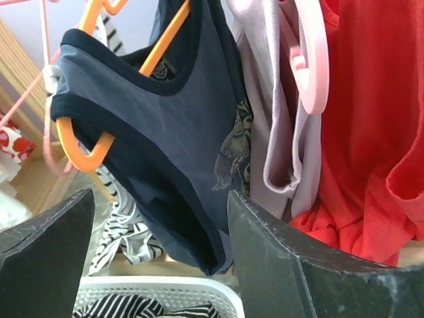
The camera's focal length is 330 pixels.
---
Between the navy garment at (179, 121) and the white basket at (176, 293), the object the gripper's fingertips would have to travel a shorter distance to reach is the navy garment.
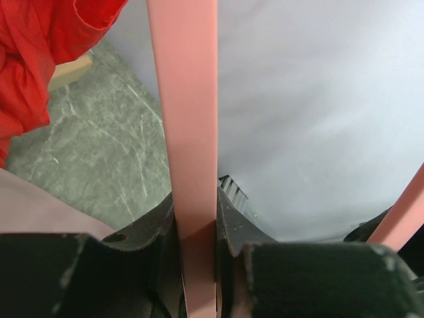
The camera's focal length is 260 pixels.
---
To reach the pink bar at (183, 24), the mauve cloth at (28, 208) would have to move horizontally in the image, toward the right.
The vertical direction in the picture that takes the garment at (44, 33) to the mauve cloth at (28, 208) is down.
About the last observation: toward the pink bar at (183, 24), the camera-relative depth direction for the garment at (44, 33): closer
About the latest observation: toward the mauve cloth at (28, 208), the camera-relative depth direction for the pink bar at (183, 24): farther
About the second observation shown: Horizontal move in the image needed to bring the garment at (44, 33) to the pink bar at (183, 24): right.
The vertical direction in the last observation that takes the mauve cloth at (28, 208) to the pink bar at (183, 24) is up.
